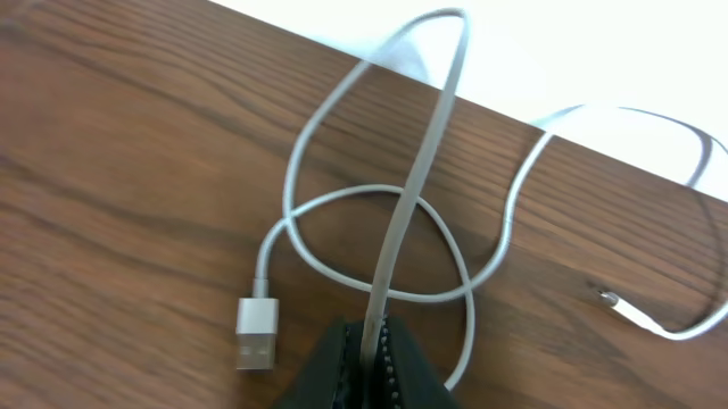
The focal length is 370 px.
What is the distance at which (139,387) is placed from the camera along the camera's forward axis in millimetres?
135

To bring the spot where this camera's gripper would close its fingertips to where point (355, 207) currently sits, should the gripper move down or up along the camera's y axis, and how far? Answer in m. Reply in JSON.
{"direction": "up", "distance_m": 0.033}

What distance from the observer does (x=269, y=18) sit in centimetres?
22.5

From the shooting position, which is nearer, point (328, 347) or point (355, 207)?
point (328, 347)

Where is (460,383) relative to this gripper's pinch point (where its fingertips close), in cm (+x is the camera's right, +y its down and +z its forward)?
(3.8, 3.8, 5.2)

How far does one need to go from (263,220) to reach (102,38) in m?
0.15

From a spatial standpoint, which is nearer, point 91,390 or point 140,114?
point 91,390

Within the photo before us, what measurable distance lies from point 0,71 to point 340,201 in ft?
0.63

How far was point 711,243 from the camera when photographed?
0.19 m

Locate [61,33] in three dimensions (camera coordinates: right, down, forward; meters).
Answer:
(-0.173, -0.097, 0.207)

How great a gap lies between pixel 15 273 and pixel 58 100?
3.60 inches

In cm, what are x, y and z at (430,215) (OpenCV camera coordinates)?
(3.1, 0.5, 17.9)

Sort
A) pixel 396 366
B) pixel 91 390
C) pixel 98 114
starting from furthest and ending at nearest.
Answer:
pixel 98 114 → pixel 91 390 → pixel 396 366

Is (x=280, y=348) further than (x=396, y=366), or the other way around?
(x=280, y=348)

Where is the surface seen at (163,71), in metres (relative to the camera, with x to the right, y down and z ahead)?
(-0.113, -0.074, 0.203)

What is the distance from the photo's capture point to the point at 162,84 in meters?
0.20

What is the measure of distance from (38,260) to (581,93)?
259mm

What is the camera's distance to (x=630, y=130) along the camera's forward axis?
0.625 feet

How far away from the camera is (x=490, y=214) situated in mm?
184

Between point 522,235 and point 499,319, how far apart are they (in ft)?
0.14

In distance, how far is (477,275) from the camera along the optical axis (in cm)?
16.8

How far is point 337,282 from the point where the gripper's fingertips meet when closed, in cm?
6.6

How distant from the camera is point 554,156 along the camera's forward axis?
205mm

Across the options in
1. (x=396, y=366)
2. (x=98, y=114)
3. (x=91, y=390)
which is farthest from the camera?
(x=98, y=114)

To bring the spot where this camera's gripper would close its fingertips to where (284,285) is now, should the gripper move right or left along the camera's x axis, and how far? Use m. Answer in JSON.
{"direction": "left", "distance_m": 0.034}

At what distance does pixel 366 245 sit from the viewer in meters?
0.17

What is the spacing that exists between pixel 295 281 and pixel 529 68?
0.507 ft
